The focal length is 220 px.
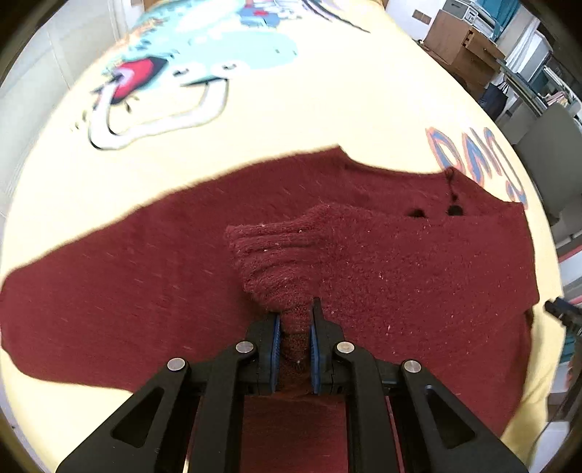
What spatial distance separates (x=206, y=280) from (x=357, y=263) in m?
0.109

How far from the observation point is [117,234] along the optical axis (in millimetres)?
154

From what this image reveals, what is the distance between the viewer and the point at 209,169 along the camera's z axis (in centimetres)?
22.0

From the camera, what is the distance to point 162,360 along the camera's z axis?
0.119 m

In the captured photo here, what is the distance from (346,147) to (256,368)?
25.3cm

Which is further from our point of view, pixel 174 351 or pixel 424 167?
pixel 424 167

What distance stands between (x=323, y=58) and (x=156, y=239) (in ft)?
1.531

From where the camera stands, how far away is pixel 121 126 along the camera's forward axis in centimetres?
22.6

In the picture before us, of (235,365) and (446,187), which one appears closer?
(235,365)

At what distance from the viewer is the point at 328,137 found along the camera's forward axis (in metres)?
0.250

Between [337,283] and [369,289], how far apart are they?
0.083ft

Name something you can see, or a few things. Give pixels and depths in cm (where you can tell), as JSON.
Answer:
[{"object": "sleeve", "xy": [276, 255]}, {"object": "small dark red knit sweater", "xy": [146, 277], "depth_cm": 14.7}, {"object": "yellow printed sheet", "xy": [255, 131], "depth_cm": 24.2}]

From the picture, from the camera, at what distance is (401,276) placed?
0.161 metres

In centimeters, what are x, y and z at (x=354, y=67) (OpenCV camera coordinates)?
(12.7, -37.3, 34.7)

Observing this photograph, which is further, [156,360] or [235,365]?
[156,360]

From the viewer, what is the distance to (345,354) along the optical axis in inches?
2.74

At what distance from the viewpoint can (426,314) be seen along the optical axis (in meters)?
0.153

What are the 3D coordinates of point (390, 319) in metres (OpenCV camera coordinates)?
(0.071, 0.055, 0.147)
